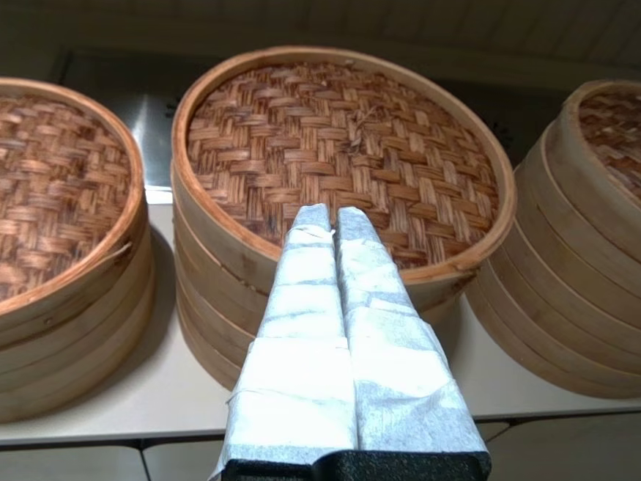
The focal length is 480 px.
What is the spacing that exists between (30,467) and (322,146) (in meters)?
0.365

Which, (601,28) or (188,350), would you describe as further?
(601,28)

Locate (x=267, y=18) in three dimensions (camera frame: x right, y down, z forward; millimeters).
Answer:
(-84, -349, 744)

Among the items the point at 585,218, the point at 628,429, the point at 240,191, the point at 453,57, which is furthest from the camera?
the point at 453,57

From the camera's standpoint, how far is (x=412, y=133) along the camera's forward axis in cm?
40.1

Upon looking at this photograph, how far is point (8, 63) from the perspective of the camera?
24.74 inches

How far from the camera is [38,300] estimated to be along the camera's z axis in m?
0.274

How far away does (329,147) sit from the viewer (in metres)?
0.374

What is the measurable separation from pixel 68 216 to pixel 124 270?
54 mm

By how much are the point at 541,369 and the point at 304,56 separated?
409mm

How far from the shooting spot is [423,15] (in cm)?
78.3

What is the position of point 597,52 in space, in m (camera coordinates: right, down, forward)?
(0.505, -0.344, 0.899)

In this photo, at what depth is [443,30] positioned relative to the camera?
0.812m

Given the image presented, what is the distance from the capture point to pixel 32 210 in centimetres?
31.6

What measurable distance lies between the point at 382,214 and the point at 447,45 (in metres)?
0.619

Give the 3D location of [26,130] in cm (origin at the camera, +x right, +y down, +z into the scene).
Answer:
(-23.1, -8.7, 35.8)

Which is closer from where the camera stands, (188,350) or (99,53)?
(188,350)

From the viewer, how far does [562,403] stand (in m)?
0.530

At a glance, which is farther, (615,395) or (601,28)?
(601,28)

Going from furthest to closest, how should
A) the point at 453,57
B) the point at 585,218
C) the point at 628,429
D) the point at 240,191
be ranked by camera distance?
the point at 453,57 → the point at 628,429 → the point at 585,218 → the point at 240,191

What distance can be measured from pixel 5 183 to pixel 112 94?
367mm

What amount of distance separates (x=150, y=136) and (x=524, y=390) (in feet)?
1.775

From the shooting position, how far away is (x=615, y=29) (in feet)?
2.830
